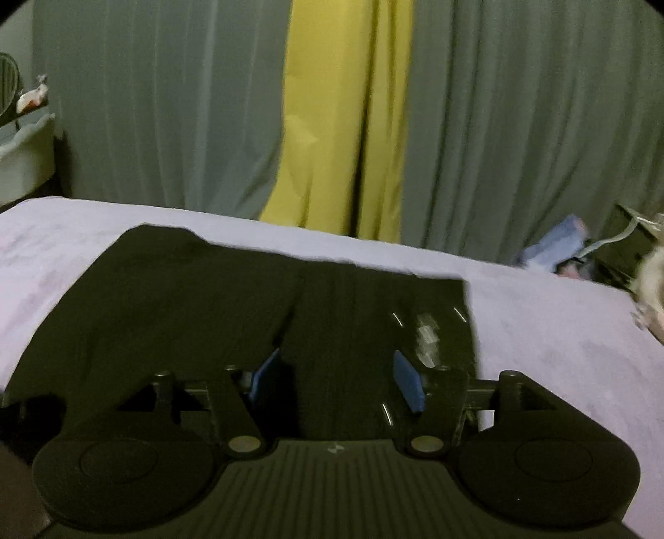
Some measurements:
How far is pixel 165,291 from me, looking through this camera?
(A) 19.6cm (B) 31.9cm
(A)
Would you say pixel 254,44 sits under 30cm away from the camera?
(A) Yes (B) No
(B)
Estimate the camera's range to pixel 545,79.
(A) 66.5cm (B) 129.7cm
(A)
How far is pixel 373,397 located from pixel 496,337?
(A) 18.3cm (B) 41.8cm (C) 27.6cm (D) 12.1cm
(A)
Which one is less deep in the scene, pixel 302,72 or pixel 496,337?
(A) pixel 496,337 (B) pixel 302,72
(A)
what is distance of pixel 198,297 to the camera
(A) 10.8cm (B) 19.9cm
(B)
